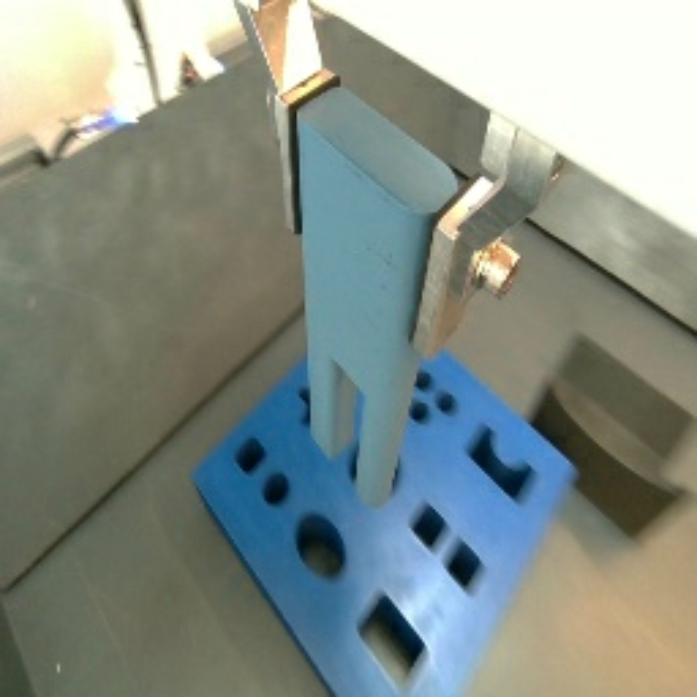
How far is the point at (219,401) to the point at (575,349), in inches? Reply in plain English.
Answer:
The direct distance between the point at (219,401) and the point at (575,349) works out to 14.7in.
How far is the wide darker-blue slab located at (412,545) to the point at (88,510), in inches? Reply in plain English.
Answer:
The direct distance between the wide darker-blue slab located at (412,545) and the point at (88,510) works out to 11.3in.
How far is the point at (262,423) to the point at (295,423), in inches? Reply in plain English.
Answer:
The direct distance between the point at (262,423) and the point at (295,423) works out to 1.1in.
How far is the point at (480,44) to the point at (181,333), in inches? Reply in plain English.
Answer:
The direct distance between the point at (480,44) and the point at (181,333) works out to 15.5in.
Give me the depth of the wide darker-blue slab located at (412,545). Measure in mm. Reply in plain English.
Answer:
Along the camera's viewing axis, the wide darker-blue slab located at (412,545) is 323mm out.
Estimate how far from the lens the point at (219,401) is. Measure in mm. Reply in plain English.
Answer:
From the lens, the point at (219,401) is about 444mm away.
